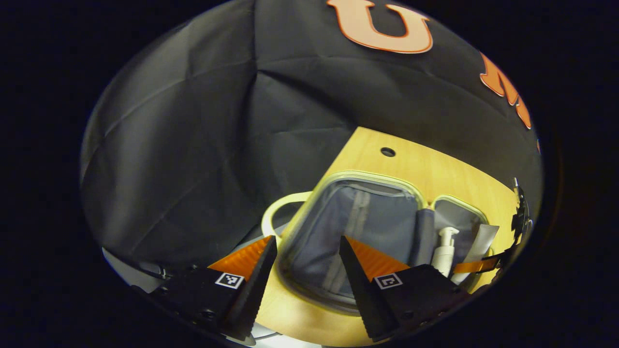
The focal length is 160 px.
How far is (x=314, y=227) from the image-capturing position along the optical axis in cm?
28.0

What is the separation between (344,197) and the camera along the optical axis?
32.9cm

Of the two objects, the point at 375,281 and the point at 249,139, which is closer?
the point at 375,281

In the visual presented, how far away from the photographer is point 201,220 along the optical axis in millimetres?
601

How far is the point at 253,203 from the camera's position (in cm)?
86.3

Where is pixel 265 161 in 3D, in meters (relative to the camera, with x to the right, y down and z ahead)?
(-0.229, -0.094, 0.782)

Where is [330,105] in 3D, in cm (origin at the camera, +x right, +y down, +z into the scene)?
(8.7, -34.1, 57.9)

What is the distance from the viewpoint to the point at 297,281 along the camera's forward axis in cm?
19.7

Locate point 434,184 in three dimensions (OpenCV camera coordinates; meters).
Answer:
(0.398, 0.027, 0.372)

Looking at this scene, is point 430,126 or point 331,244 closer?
point 331,244

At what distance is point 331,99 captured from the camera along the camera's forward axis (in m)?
0.543

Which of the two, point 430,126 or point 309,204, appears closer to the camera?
point 309,204

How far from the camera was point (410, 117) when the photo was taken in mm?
432

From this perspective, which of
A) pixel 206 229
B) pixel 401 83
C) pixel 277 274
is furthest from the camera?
pixel 206 229

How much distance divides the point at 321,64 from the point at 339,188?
480 millimetres

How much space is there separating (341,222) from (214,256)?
3.194 feet

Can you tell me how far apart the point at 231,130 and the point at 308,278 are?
62.9 cm

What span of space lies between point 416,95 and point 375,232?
48.6 centimetres

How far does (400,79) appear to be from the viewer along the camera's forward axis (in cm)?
32.8

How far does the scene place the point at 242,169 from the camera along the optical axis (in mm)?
696

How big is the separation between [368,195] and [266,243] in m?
0.266

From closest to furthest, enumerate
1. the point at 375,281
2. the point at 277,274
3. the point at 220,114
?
the point at 375,281 → the point at 277,274 → the point at 220,114

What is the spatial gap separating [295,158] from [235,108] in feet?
1.337
